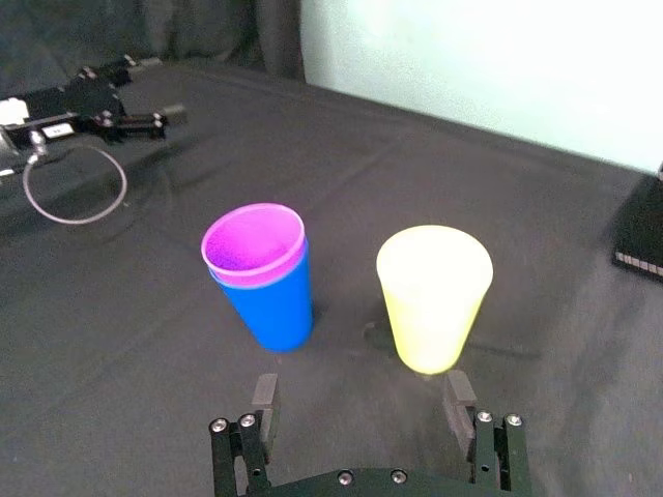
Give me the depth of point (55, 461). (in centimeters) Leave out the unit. 25.8
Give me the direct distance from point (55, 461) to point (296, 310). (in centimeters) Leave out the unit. 18.1
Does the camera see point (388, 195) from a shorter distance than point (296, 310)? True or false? False.
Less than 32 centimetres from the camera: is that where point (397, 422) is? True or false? True.
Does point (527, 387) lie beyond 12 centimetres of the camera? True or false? True.
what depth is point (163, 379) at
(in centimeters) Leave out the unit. 29.3
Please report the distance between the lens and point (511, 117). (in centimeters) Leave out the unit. 74.1
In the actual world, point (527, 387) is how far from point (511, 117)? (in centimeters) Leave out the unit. 62.1
